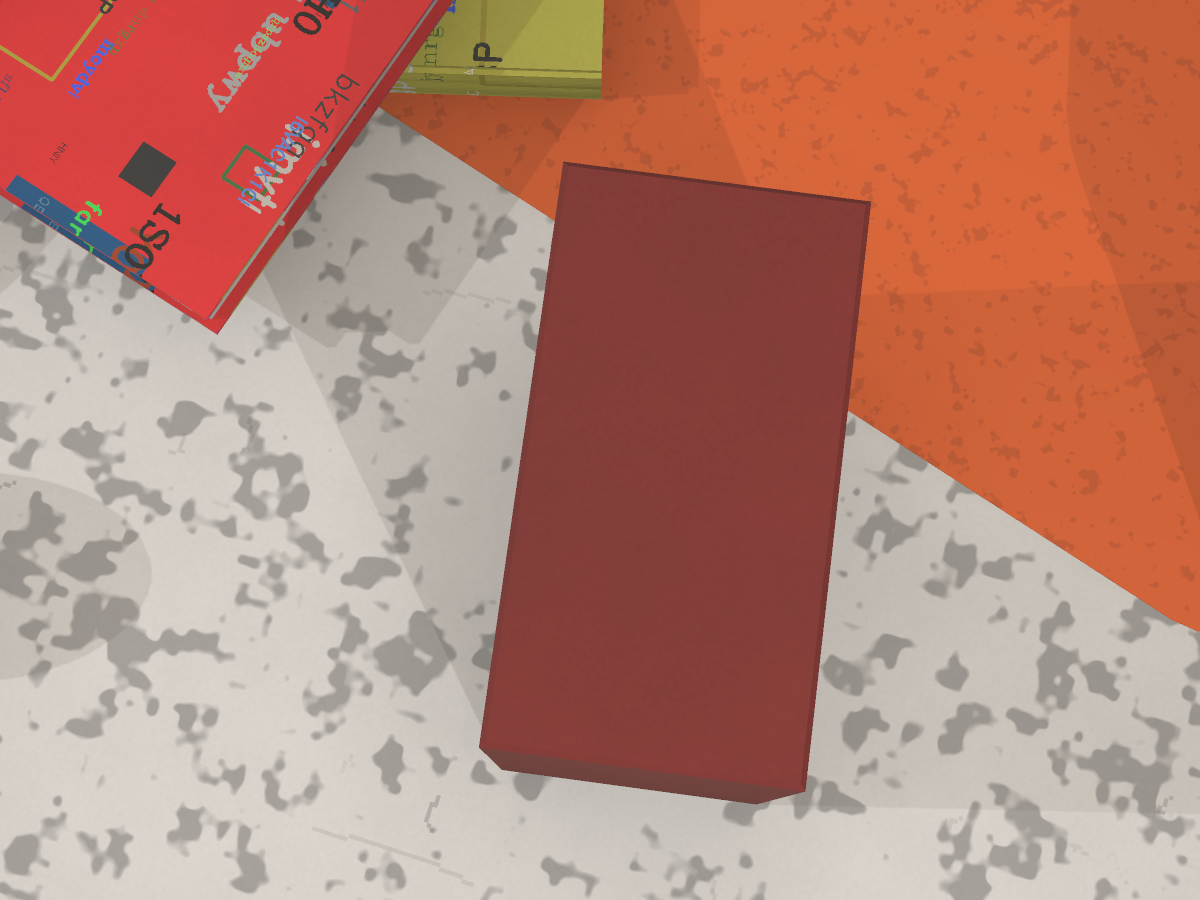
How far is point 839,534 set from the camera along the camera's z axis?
1.086 feet

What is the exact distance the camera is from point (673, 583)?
10.02 inches

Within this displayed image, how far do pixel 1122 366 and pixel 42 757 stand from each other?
0.190m

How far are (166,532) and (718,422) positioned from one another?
0.374 feet

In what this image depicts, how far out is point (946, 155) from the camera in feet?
1.129

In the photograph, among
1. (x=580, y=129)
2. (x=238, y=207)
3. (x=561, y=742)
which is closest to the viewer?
(x=561, y=742)

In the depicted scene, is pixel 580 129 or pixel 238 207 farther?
pixel 580 129

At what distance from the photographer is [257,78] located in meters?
0.324

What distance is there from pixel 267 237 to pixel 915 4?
120mm

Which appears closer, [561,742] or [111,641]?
[561,742]

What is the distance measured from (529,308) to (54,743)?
0.106 metres

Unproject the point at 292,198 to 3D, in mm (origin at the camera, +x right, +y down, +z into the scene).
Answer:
(-49, -40, 320)

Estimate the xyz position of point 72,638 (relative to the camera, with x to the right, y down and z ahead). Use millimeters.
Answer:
(-86, 31, 327)

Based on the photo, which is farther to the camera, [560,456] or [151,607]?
[151,607]

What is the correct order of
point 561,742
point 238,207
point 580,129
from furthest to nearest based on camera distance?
point 580,129, point 238,207, point 561,742

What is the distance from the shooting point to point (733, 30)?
348 millimetres

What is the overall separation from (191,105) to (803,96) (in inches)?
4.10

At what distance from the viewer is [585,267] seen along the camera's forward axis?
263 mm

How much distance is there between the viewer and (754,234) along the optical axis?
0.865 feet

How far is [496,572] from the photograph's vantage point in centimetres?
32.9

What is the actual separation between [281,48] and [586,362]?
0.098 metres

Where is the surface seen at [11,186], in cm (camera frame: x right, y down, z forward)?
(-9.4, -4.2, 32.0)

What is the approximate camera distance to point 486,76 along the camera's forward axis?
1.105 ft
